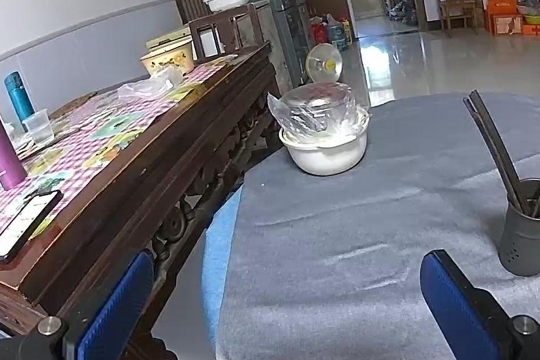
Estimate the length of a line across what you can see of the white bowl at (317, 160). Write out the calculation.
Actual size ~ 14.9 cm
Edges: (290, 154), (366, 145)
Apparent size = sqrt((366 - 290)**2 + (154 - 145)**2) = 77 px
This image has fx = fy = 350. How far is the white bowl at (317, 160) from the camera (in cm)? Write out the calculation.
Depth = focal length * actual size / apparent size = 350 * 14.9 / 77 = 67.7 cm
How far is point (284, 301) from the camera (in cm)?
43.1
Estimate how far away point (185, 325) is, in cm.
115.8
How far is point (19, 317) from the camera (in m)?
0.34
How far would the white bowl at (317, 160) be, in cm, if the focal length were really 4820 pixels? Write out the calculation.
Depth = focal length * actual size / apparent size = 4820 * 14.9 / 77 = 932.7 cm
